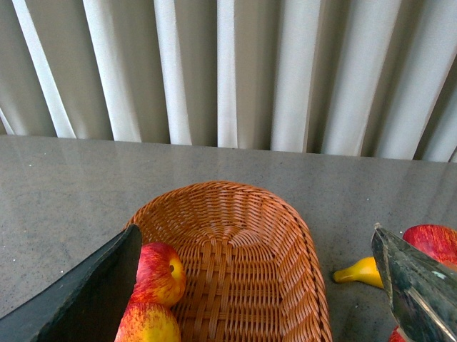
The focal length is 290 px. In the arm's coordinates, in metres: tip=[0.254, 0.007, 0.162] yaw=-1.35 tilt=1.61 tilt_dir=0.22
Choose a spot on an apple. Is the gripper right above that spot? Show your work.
Apple: pixel (431, 242)
Where the gripper would land: below the image
Offset right in the image ≈ 0.249 m
Offset up in the image ≈ 0.189 m
Image right, in the arm's axes = (cos(yaw), sin(yaw)) = (cos(-1.35), sin(-1.35)) = (0.219, -0.976)
Image up, in the arm's axes = (-sin(yaw), cos(yaw)) = (0.976, 0.219)
Move = offset right × image right + offset up × image up = 0.249 × (0.219, -0.976) + 0.189 × (0.976, 0.219) = (0.239, -0.202) m
New position = tip + move = (0.254, 0.007) + (0.239, -0.202) = (0.493, -0.195) m
Distance to move = √(0.239² + (-0.202)²) = 0.313 m
Lined up (within 0.02 m)? 0.313 ≥ 0.02, so no
